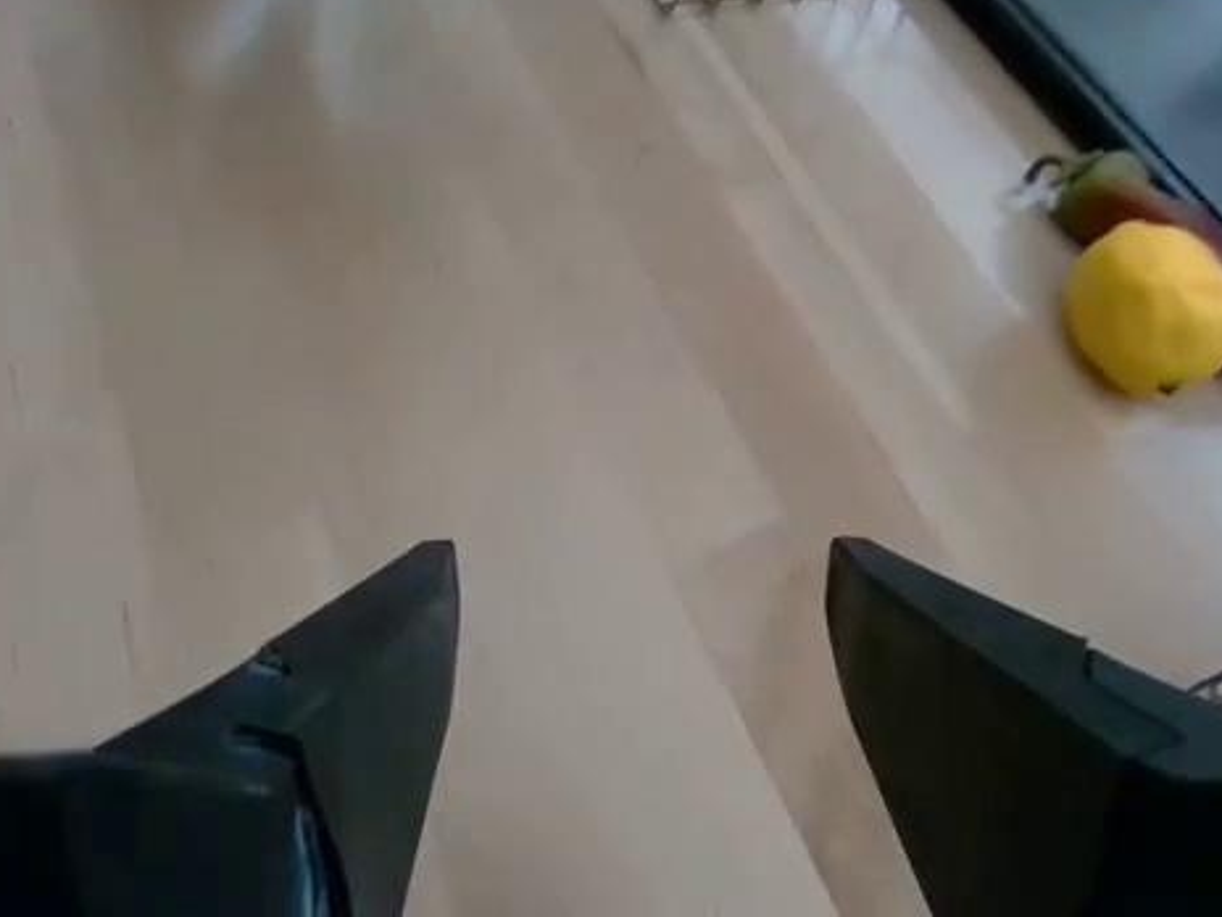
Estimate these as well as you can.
Operator: Could you tell me the width of the yellow fruit at (1149, 293)?
A. 0.04 metres
B. 0.03 metres
C. 0.06 metres
Robot: C. 0.06 metres
Operator: Give the depth of the yellow fruit at (1149, 293) relative to the camera.
A. 0.45 metres
B. 0.30 metres
Robot: B. 0.30 metres
